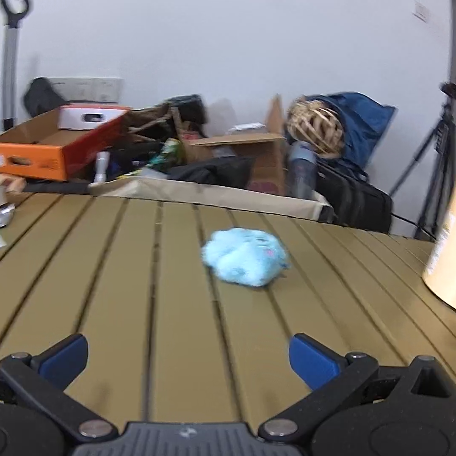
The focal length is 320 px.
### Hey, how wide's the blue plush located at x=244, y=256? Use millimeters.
About 99 mm across.

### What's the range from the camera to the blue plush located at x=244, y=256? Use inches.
Around 12.8 in.

